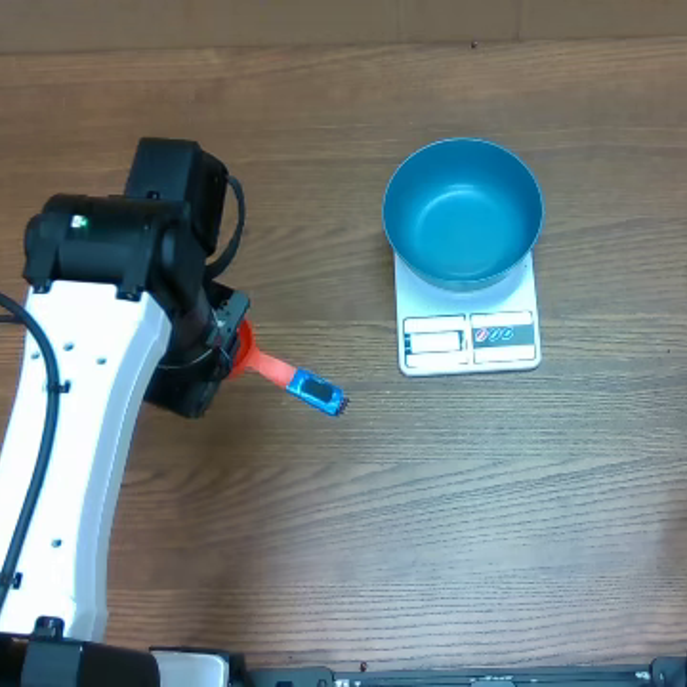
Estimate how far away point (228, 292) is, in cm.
66.2
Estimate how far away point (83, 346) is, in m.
0.447
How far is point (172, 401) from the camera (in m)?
0.631
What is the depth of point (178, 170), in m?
0.554
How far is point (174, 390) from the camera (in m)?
0.633
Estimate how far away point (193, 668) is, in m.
0.628
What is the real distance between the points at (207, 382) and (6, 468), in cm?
22.0
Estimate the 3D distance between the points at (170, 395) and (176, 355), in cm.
4.7
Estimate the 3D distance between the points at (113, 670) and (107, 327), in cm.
17.0
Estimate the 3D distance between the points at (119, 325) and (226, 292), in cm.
21.2
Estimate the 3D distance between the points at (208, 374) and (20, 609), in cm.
26.4
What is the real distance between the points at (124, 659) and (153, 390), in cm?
23.7
